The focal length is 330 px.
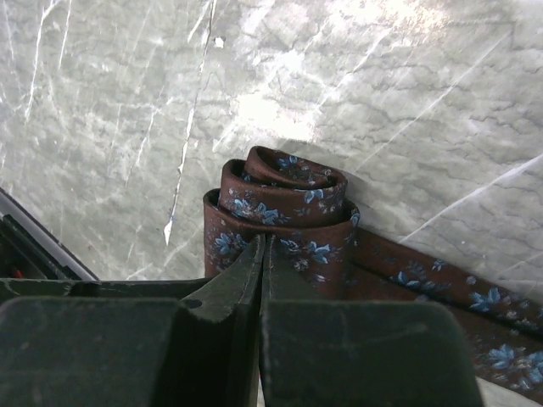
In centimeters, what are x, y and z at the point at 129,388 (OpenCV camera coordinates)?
(-1.3, 1.6, 2.9)

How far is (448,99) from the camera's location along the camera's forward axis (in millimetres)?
132

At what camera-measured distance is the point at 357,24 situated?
14.1cm

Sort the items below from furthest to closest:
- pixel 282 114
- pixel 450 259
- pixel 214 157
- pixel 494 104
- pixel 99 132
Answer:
pixel 99 132
pixel 214 157
pixel 282 114
pixel 450 259
pixel 494 104

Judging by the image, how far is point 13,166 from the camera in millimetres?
360

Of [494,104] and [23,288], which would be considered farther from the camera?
[494,104]

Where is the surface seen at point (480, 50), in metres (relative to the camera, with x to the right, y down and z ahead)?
(0.075, -0.056, 0.122)

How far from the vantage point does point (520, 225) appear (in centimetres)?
13.2

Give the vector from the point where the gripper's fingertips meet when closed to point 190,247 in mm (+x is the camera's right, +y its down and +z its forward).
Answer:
(-58, 15, 93)

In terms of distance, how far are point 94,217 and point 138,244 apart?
6.0 centimetres

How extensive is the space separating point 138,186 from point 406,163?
194mm

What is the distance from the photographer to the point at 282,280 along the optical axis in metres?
0.093

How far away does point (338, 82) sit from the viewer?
152 millimetres

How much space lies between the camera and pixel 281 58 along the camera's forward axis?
0.163 m

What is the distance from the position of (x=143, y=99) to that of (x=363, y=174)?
0.155m

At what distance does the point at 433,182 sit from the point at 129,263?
10.07 inches

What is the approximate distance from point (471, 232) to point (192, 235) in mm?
173

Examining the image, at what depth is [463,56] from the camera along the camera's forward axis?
125mm

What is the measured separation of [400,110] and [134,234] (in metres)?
0.227

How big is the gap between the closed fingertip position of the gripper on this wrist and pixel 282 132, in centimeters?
6.1

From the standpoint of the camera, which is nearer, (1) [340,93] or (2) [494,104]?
(2) [494,104]

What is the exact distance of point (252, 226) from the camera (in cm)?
14.3

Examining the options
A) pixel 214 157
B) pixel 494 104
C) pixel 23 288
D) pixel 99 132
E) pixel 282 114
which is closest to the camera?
pixel 23 288

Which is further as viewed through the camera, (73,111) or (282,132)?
(73,111)

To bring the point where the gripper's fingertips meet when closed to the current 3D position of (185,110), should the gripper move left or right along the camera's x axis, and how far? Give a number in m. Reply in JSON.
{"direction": "left", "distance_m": 0.052}

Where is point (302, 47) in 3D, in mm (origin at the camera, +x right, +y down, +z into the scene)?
(12, -72, 156)

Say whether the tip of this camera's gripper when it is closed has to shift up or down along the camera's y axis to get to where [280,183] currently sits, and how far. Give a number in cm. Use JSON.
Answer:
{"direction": "up", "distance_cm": 2.6}
